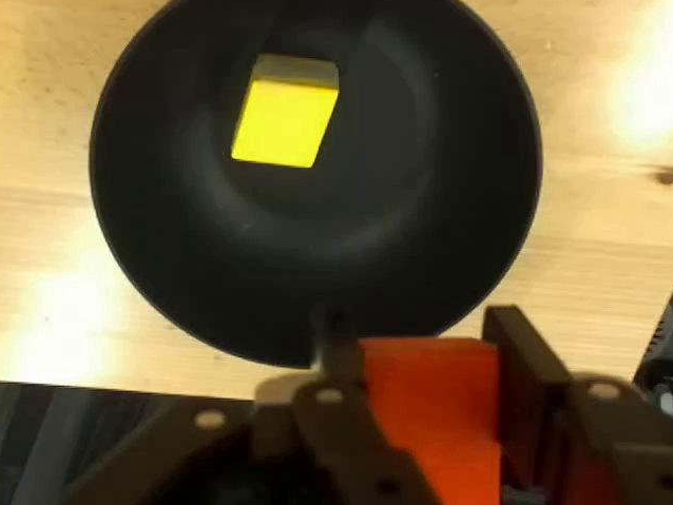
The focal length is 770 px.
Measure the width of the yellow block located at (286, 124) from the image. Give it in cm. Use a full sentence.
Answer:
The estimated width of the yellow block located at (286, 124) is 3.3 cm.
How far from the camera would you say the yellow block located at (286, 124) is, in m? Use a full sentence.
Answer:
The range from the camera to the yellow block located at (286, 124) is 0.301 m.
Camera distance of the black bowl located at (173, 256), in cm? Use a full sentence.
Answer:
The range from the camera to the black bowl located at (173, 256) is 33.9 cm.
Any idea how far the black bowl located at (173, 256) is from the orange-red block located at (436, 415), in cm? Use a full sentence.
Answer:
A straight line from the black bowl located at (173, 256) to the orange-red block located at (436, 415) would be 21.4 cm long.
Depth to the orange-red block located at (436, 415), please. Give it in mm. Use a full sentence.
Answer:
The orange-red block located at (436, 415) sits 147 mm from the camera.
